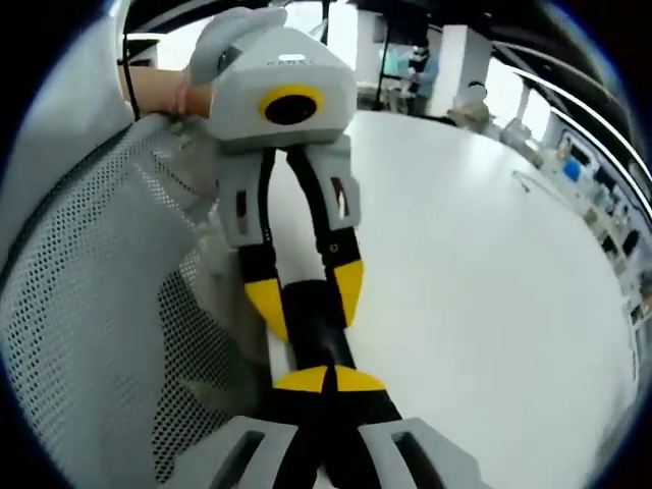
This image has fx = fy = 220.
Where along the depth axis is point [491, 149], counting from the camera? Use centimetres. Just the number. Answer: 54.5
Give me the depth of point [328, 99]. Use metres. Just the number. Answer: 0.070
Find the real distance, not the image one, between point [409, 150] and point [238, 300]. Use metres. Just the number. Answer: 0.417
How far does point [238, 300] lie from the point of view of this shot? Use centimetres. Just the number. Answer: 17.5
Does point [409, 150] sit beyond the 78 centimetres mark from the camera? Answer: Nope
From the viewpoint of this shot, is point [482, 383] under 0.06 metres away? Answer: Nope
